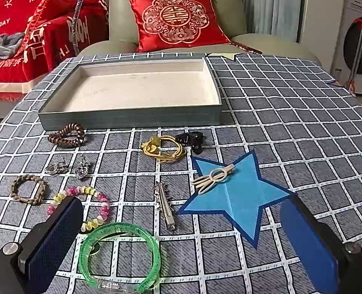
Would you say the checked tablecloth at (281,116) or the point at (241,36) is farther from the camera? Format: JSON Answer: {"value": "point at (241,36)"}
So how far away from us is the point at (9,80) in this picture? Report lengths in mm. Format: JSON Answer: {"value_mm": 924}
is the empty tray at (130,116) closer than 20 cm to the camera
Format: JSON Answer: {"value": false}
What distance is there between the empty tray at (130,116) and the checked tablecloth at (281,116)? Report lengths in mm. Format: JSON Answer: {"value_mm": 246}
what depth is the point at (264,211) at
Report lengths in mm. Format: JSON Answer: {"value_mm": 232}
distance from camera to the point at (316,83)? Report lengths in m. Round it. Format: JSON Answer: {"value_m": 0.47}
